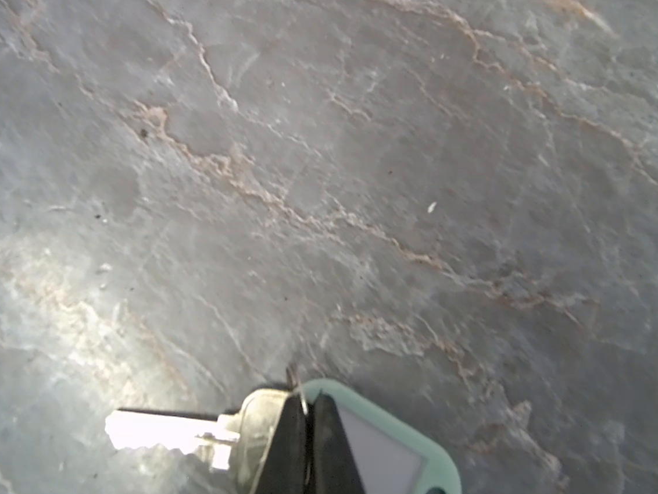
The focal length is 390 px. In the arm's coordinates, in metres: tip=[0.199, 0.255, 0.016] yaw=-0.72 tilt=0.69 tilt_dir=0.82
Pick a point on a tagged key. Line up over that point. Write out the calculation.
Tagged key: at (164, 430)
Going straight down, the gripper lands at: (301, 419)
Error right in the image ≈ -0.035 m
Error up in the image ≈ -0.004 m
Image right, in the arm's axes = (cos(yaw), sin(yaw)) = (cos(-0.72), sin(-0.72)) = (0.752, -0.659)
Image up, in the arm's axes = (-sin(yaw), cos(yaw)) = (0.659, 0.752)
Move = error right × image right + error up × image up = -0.035 × (0.752, -0.659) + (-0.004) × (0.659, 0.752) = (-0.029, 0.020) m
New position = tip + move = (0.199, 0.255) + (-0.029, 0.020) = (0.170, 0.275) m
Distance to move = √((-0.029)² + 0.020²) = 0.035 m
Lined up to begin with (within 0.02 m)? 0.035 ≥ 0.02, so no
